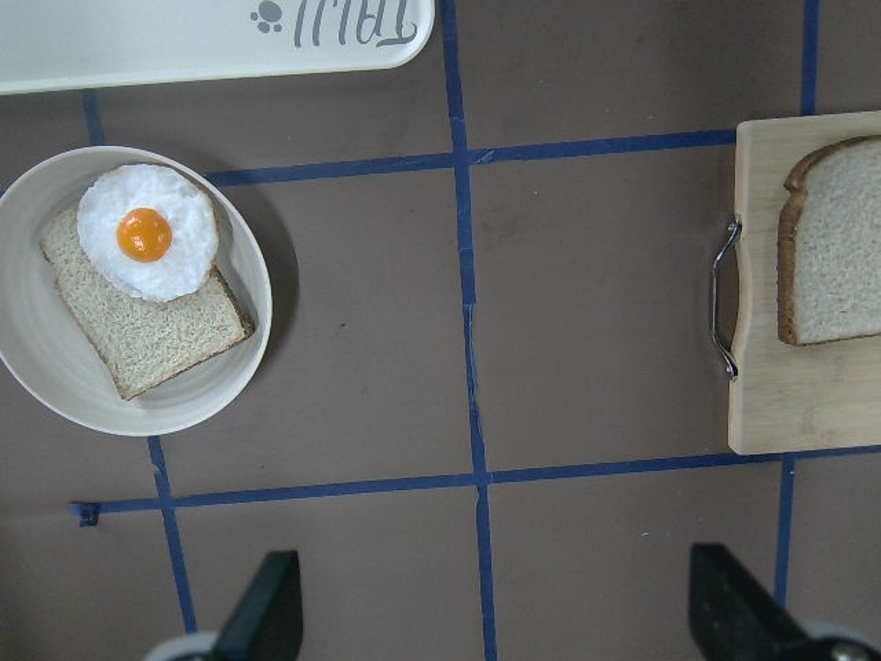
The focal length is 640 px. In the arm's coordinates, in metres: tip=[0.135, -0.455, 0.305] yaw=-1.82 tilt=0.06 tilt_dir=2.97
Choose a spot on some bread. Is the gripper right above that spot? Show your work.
Bread: at (830, 216)
Going straight down, the gripper lands at: (458, 336)
Gap right in the image ≈ 0.247 m
Gap up in the image ≈ 0.079 m
Image right, in the arm's axes = (cos(yaw), sin(yaw)) = (cos(-1.82), sin(-1.82)) = (-0.247, -0.969)
Image up, in the arm's axes = (-sin(yaw), cos(yaw)) = (0.969, -0.247)
Move = gap right × image right + gap up × image up = 0.247 × (-0.247, -0.969) + 0.079 × (0.969, -0.247) = (0.016, -0.259) m
Goal = tip + move = (0.135, -0.455) + (0.016, -0.259) = (0.151, -0.714) m
Length of the move = √(0.016² + (-0.259)²) = 0.259 m
Lined up (within 0.02 m)? 0.259 ≥ 0.02, so no
